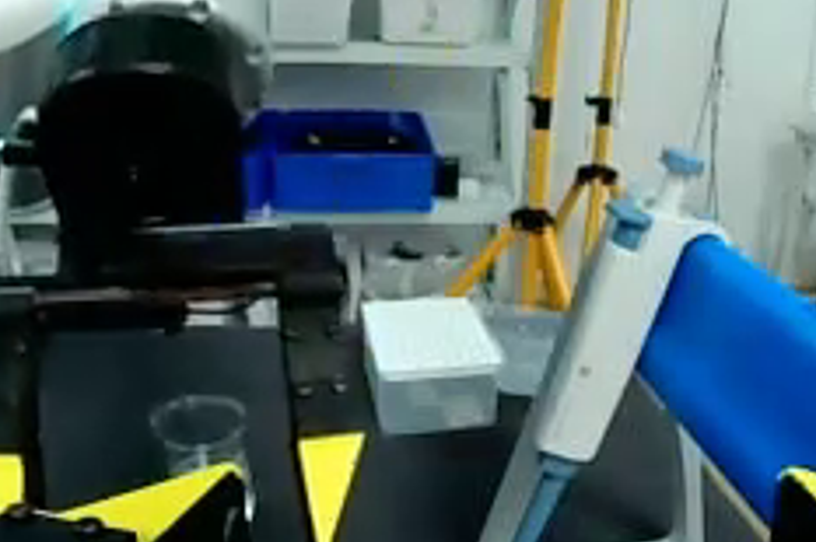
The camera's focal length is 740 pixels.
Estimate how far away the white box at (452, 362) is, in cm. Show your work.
Physical span ≈ 10.9 cm
Edge pixels: (370, 369), (502, 359)
Apparent span = √((502 - 370)² + (369 - 359)²) = 132 px
Depth = focal length · physical span / apparent span = 740 · 10.9 / 132 = 61.1 cm
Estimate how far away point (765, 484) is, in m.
0.225
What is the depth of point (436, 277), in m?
2.131
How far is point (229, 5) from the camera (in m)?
0.280
